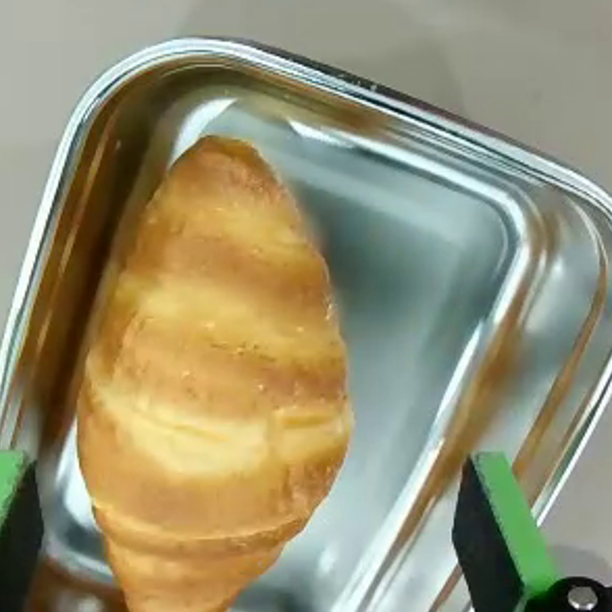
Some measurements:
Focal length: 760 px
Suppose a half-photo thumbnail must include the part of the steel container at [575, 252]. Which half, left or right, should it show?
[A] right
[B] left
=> A
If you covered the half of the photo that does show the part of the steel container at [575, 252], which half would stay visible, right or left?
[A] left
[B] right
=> A
